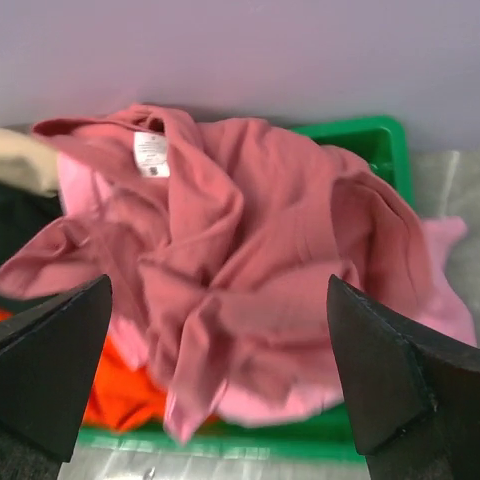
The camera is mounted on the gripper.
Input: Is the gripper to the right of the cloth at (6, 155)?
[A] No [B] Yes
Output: B
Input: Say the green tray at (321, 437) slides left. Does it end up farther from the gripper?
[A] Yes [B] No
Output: B
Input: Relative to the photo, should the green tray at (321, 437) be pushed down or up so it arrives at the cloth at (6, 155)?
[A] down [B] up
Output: B
